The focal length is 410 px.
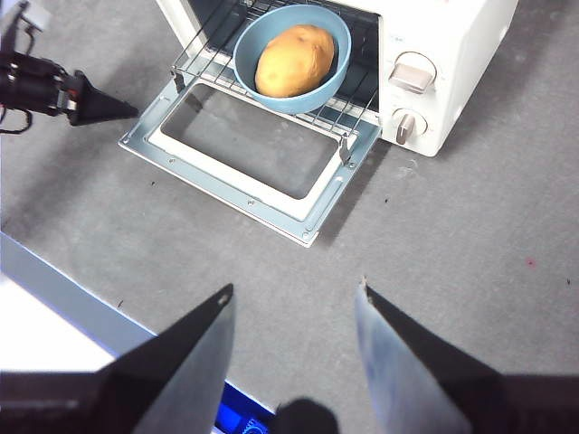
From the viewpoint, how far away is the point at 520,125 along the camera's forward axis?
48.4 centimetres

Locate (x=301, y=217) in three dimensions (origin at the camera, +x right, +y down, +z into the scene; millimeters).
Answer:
(5, 2, 457)

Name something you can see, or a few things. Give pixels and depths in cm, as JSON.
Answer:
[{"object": "oven", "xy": [451, 62], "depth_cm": 32.6}, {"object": "tan potato", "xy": [297, 61], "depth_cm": 40.9}, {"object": "bowl", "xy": [287, 105], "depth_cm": 40.5}, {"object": "table", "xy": [451, 245], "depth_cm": 44.2}]

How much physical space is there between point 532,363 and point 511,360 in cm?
1.8

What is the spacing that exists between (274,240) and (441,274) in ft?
0.624

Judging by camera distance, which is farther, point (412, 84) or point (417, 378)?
point (412, 84)

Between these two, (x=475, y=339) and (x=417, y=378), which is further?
(x=475, y=339)

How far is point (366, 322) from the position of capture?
0.378ft

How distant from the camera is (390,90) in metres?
0.396

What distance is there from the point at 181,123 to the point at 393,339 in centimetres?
55.0

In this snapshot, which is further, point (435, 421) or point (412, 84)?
point (412, 84)

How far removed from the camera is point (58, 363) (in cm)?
46.5

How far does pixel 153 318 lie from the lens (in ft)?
1.541

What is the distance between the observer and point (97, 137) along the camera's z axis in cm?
60.1

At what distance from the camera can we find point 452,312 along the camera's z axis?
414mm

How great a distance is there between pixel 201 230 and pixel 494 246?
33.7 cm

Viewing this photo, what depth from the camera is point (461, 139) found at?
491 mm

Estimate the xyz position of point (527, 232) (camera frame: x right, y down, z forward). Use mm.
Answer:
(243, 18, 432)
